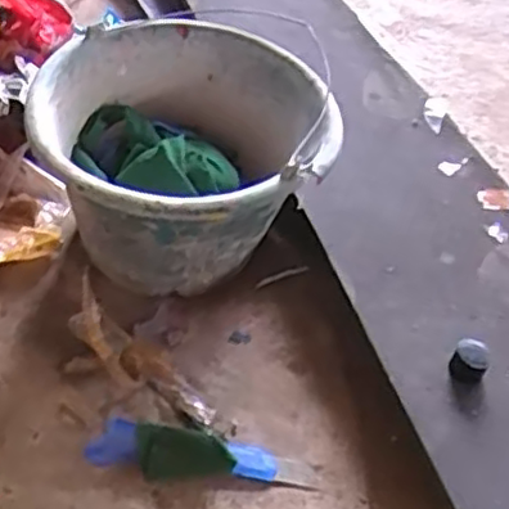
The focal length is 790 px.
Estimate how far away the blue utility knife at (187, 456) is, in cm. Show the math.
Opposite edges: (88, 443), (317, 483)
True size across the view ≈ 16.4 cm
Size in pixels = √((317 − 88)² + (483 − 443)²) = 232 px
Distance = focal length × true size / size in pixels = 790 × 16.4 / 232 = 55.8 cm
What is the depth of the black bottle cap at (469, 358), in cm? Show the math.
Opposite edges: (469, 338), (469, 384)
True size across the view ≈ 3.4 cm
Size in pixels = 384 − 338 = 46 px
Distance = focal length × true size / size in pixels = 790 × 3.4 / 46 = 58.4 cm
